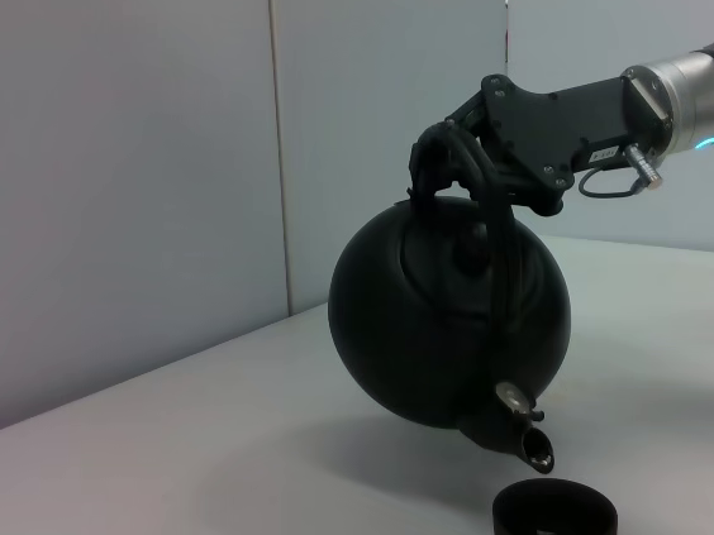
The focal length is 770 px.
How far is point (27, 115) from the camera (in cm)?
48.9
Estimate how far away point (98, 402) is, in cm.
52.9
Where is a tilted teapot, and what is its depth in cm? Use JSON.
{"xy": [442, 320], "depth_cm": 35.5}
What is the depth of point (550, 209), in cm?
39.2
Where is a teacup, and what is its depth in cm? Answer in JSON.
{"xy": [553, 514], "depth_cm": 34.3}
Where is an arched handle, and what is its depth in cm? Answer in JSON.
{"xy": [429, 161], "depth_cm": 37.7}
